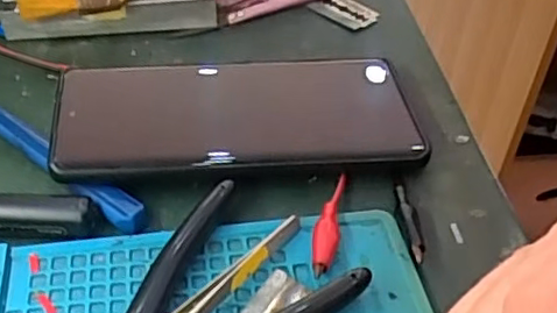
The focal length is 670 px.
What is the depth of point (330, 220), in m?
0.269
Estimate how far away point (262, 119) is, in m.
0.306
